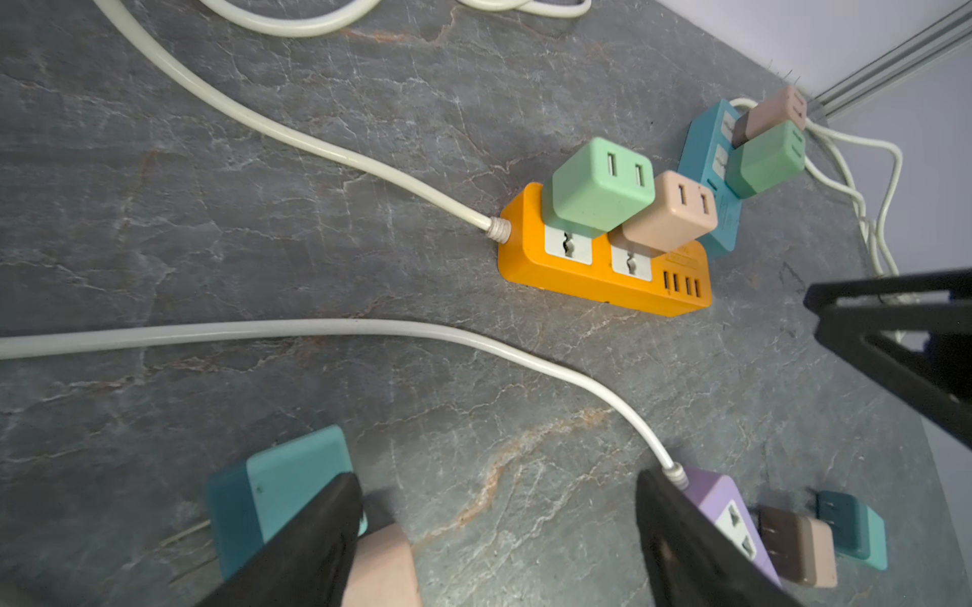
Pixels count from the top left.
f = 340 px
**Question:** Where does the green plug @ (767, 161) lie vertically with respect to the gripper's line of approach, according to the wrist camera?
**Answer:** Up by 5.7cm.

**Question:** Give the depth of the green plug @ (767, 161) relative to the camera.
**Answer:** Roughly 26.5cm.

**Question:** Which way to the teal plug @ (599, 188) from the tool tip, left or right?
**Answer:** Right.

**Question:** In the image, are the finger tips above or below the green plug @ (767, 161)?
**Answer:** Below.

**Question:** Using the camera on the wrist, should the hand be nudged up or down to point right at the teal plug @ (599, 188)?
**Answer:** Up.

